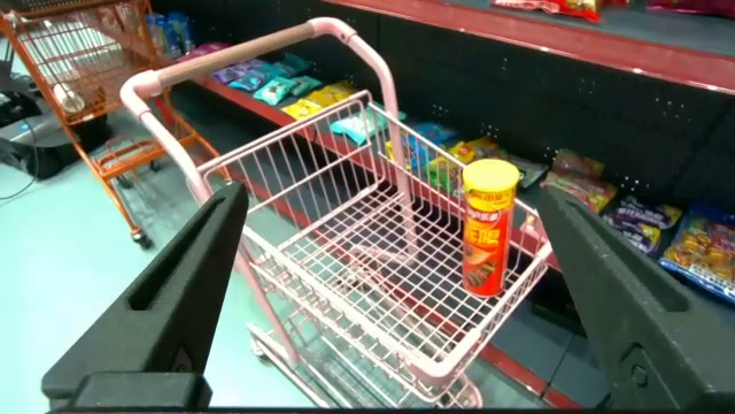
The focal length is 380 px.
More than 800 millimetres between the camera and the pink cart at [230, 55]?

Nope

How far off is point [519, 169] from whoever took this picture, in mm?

950 millimetres

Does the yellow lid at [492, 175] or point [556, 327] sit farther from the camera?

Point [556, 327]

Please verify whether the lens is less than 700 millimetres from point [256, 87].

Nope

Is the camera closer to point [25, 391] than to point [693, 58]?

Nope

